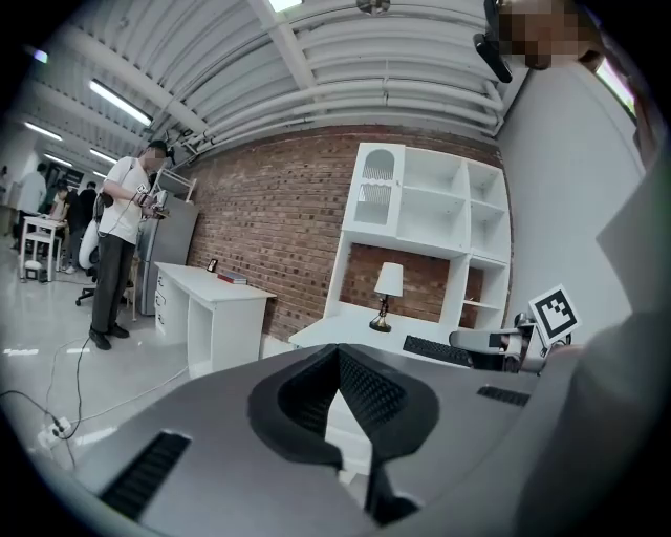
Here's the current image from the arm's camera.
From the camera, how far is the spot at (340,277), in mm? About 1006 mm
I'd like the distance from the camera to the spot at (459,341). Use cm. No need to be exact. About 20 cm
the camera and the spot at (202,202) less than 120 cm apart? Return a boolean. False
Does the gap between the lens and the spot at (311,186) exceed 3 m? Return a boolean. False
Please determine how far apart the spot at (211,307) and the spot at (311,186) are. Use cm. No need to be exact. About 121 cm
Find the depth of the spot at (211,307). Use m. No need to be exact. About 0.75 m
